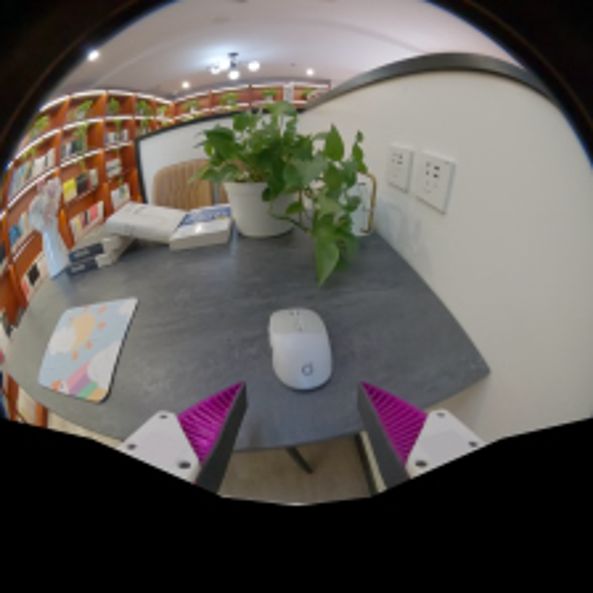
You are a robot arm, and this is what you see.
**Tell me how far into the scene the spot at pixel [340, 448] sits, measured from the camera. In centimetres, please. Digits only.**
78.4

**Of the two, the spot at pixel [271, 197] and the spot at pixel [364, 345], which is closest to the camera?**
spot at pixel [364, 345]

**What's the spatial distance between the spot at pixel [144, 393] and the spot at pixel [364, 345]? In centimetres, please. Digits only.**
26.7

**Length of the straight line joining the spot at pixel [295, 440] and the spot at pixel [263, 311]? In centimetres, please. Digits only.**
17.8

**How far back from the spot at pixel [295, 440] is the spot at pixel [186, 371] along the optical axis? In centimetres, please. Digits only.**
5.5

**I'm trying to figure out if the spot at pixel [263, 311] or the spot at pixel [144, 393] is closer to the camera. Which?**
spot at pixel [144, 393]

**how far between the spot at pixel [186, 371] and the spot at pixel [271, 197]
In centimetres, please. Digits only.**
32.8

